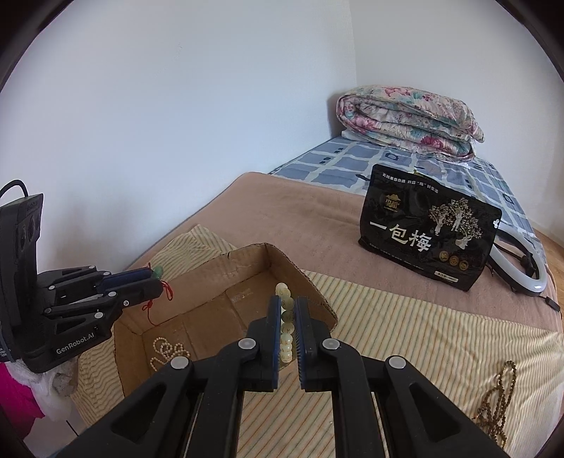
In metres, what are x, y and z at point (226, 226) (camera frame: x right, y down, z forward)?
(-0.125, -0.039, 0.460)

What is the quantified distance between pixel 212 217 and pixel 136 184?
19.8cm

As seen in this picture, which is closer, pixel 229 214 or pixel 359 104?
pixel 229 214

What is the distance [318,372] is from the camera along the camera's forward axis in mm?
68

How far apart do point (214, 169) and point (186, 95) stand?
218 millimetres

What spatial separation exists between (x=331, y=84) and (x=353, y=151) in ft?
1.405

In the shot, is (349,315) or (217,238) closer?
(349,315)

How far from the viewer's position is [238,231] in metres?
0.443

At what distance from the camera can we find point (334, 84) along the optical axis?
2.939ft

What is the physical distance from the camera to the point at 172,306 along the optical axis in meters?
0.281

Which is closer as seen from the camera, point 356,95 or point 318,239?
point 318,239

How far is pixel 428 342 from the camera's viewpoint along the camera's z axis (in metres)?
0.224

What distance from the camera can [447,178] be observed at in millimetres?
630

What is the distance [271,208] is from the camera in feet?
1.636

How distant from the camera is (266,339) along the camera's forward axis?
0.291 ft

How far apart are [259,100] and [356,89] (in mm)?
551

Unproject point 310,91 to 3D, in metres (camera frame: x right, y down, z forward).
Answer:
(0.114, -0.657, 0.754)

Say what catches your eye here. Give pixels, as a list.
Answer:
- ring light (522, 268)
- pale bead bracelet (286, 328)
